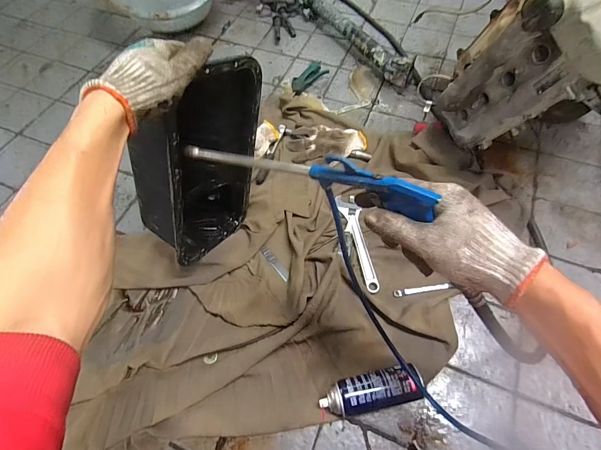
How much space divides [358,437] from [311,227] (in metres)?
0.420

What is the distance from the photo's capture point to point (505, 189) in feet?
2.472

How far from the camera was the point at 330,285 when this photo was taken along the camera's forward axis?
2.175 ft

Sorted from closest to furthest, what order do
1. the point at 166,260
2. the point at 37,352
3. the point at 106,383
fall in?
1. the point at 37,352
2. the point at 106,383
3. the point at 166,260

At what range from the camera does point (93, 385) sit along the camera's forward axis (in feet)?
1.930

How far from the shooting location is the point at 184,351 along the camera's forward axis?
612mm

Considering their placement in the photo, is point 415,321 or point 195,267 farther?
point 195,267

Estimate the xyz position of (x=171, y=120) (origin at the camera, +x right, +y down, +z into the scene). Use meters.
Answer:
(-0.172, -0.139, 0.420)

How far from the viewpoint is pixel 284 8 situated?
106.8cm

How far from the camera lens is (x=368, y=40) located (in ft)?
3.063

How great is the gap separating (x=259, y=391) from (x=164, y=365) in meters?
0.187

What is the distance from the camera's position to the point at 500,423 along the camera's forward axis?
0.559 meters

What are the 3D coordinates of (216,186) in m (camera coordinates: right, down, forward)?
(-0.172, -0.080, 0.646)

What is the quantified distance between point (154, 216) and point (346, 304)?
42.4cm

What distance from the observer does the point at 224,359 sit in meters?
0.620

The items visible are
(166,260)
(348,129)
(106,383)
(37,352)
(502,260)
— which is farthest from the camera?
(348,129)

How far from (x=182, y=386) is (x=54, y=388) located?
0.430 meters

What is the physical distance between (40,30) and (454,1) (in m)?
1.431

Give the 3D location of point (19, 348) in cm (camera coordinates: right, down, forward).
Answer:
(-18.3, 8.0, 20.6)

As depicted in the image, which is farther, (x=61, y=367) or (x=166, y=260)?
(x=166, y=260)

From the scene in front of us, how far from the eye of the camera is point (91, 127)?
0.300 m

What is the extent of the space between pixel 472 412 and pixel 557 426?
0.136 m

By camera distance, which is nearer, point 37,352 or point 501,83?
point 37,352
